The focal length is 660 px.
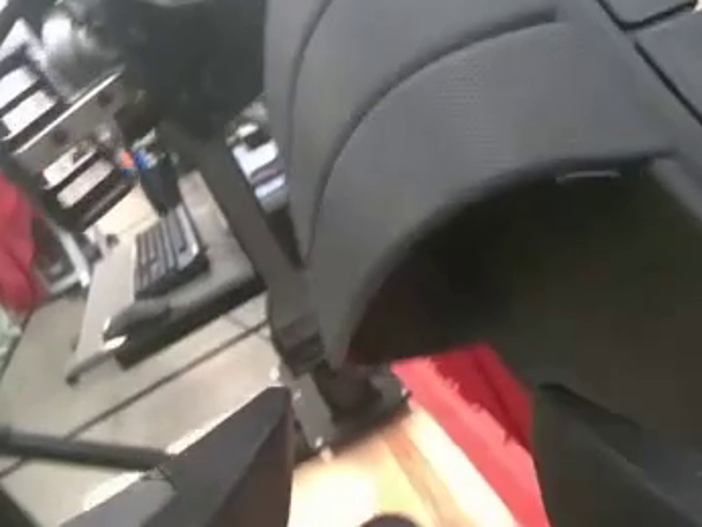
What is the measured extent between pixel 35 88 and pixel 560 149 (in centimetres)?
19.9

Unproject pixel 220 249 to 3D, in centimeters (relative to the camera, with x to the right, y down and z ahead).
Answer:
(-24.6, -2.6, 125.3)

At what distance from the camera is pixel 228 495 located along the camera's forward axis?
67mm

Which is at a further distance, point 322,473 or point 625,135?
point 322,473

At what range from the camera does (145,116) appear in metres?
0.239

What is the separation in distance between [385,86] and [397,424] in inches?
24.25

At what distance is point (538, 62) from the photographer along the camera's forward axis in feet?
0.314

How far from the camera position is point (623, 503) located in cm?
7.6

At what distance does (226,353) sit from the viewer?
9.978 ft

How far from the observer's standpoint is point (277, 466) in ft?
0.285

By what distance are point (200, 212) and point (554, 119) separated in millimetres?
1453

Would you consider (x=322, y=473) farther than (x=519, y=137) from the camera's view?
Yes

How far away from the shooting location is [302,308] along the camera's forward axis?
2.143 ft

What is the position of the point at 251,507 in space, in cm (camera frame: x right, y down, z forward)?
(-1.1, 2.8, 7.5)

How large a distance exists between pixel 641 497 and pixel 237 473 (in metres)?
0.045

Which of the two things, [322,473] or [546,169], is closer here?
[546,169]

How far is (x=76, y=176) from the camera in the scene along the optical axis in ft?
0.746

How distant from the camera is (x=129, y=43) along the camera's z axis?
0.735ft

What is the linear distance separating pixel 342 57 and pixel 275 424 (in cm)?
6.2

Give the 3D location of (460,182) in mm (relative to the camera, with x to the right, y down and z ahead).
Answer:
(15, -11, 94)

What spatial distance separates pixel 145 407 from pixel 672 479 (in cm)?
308.5
